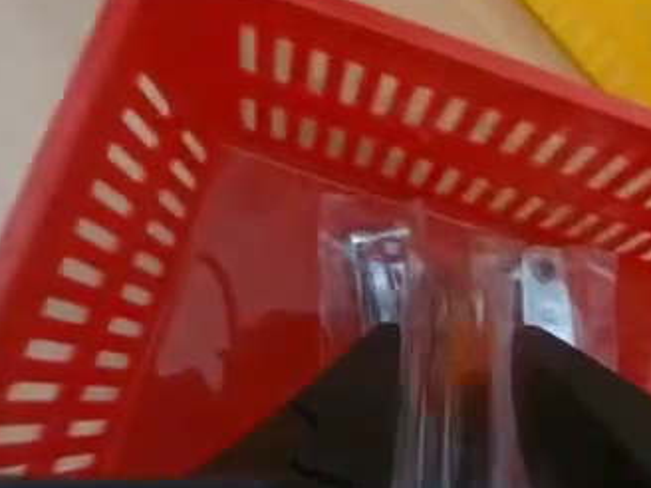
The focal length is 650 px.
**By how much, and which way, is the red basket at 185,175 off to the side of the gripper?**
left 2.3 inches

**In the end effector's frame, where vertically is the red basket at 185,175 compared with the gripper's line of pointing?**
up 0.8 inches

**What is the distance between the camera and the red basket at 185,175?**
5.5 inches

